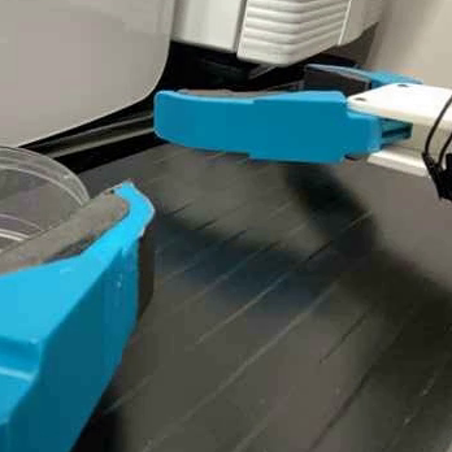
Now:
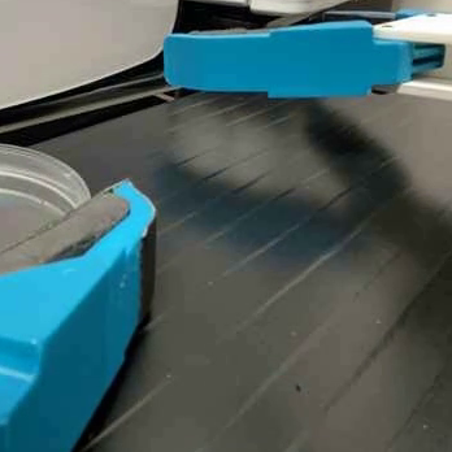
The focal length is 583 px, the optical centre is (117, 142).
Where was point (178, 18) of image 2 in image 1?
[169, 60]
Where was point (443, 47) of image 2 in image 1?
[411, 124]
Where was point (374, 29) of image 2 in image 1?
[348, 101]
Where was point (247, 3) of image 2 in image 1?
[234, 49]
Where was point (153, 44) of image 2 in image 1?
[144, 86]
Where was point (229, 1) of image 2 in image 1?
[218, 47]
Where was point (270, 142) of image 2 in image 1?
[252, 193]
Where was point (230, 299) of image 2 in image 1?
[210, 363]
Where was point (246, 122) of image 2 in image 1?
[232, 171]
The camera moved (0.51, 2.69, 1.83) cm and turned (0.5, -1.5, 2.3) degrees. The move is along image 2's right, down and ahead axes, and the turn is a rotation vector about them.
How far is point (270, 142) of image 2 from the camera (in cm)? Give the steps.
In image 1: (252, 193)
Lens distortion: small
Corrected for the turn = (252, 193) rotated by (-0.5, 1.5, -2.3) degrees = (270, 193)
Disparity in y = 193 − 142 = 51 px
Pixels from centre = 193 − 142 = 51 px
Depth = (focal length × move down − pixels from centre × move ahead) ÷ disparity = (583 × 2.69 − 51 × 1.83) ÷ 51 = (1568.27 − 93.33) ÷ 51 = 1474.94 ÷ 51 = 28.9 cm
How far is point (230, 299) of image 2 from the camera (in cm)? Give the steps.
In image 1: (210, 363)
Lens distortion: small
Corrected for the turn = (210, 363) rotated by (-0.5, 1.5, -2.3) degrees = (235, 366)
Disparity in y = 366 − 299 = 67 px
Pixels from centre = 366 − 142 = 224 px
Depth = (focal length × move down − pixels from centre × move ahead) ÷ disparity = (583 × 2.69 − 224 × 1.83) ÷ 67 = (1568.27 − 409.92) ÷ 67 = 1158.35 ÷ 67 = 17.3 cm
